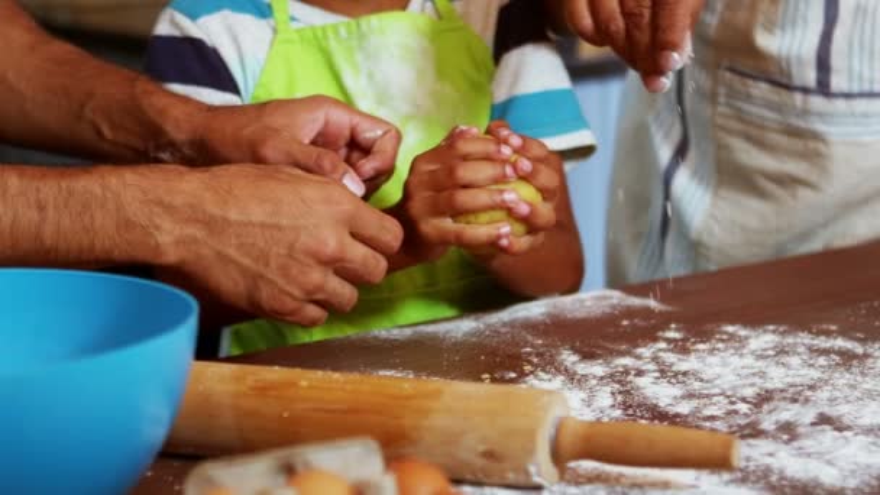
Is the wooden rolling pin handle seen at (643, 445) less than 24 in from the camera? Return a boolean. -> false
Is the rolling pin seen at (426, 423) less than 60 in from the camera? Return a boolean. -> true
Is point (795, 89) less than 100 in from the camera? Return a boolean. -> true
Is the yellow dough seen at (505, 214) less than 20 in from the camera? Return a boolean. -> false
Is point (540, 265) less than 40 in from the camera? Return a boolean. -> false
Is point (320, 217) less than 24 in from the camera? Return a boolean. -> false
